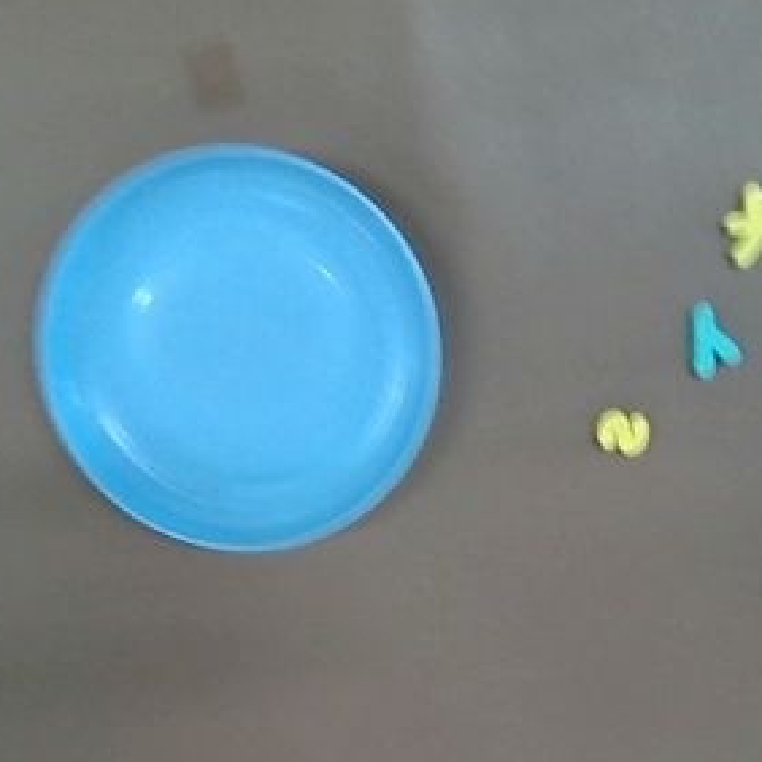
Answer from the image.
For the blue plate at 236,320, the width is 19.8 centimetres.
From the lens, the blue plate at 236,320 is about 52.8 centimetres away.
